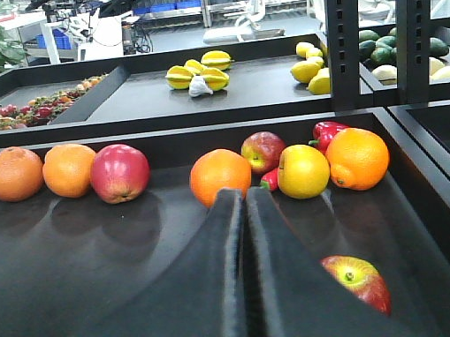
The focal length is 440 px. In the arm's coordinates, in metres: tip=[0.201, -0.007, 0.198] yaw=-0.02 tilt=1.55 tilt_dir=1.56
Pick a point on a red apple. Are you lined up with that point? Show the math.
Red apple: at (361, 280)
Spot straight below the gripper: below the picture
Error right in the picture ≈ 0.082 m
Error up in the picture ≈ 0.203 m
Picture right, in the arm's axes = (cos(yaw), sin(yaw)) = (cos(-0.02), sin(-0.02)) = (1.000, -0.020)
Picture up, in the arm's axes = (-sin(yaw), cos(yaw)) = (0.020, 1.000)
Move = error right * picture right + error up * picture up = 0.082 * (1.000, -0.020) + 0.203 * (0.020, 1.000) = (0.086, 0.201) m
Goal = tip + move = (0.201, -0.007) + (0.086, 0.201) = (0.287, 0.194) m
Distance to move = sqrt(0.086^2 + 0.201^2) = 0.219 m
Lined up (within 0.02 m)? 0.219 >= 0.02, so no
